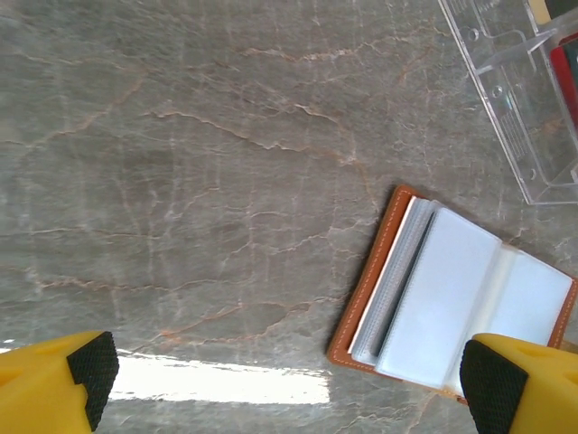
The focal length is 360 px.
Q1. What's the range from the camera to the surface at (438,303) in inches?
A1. 7.8

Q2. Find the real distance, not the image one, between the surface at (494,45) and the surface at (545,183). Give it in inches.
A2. 3.9

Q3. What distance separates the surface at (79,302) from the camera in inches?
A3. 5.8

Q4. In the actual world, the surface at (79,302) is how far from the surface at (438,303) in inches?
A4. 7.1

